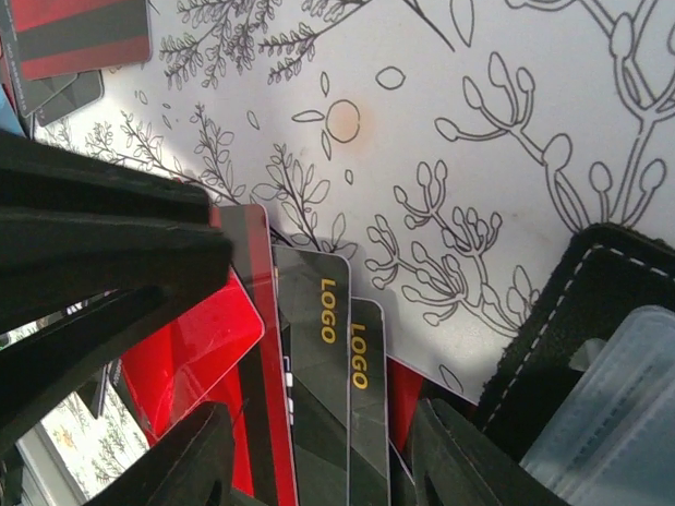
the spot at pixel [546, 363] z-depth (inches):
3
direct distance the spot at pixel [664, 248]–the spot at pixel [546, 363] (inches):
1
distance between the spot at pixel [531, 43] and the spot at pixel [226, 142] (inches):
3
